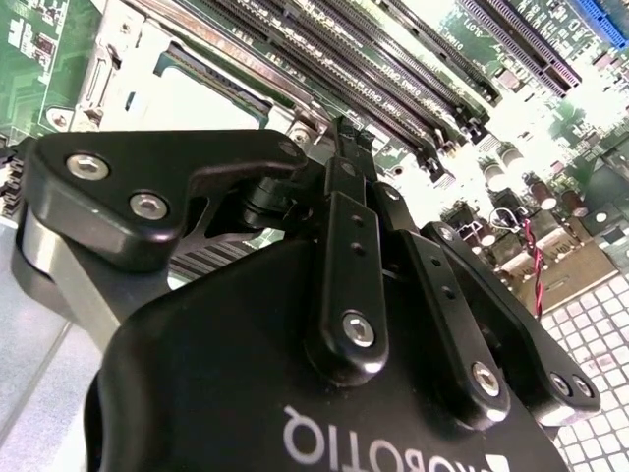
> What's the camera depth reading for the spot at (x=210, y=29) (inches)?
5.1 in
> I want to know how far the spot at (x=358, y=18) is from the camera. Answer in inches.
5.0 in
> Please tell me whether the spot at (x=324, y=340) or the spot at (x=30, y=412) is farther from the camera.
the spot at (x=30, y=412)
> Give me the range from the camera to the spot at (x=116, y=254). Answer in inches.
2.8 in
> The spot at (x=428, y=357) or the spot at (x=579, y=241), farther from camera?
the spot at (x=579, y=241)
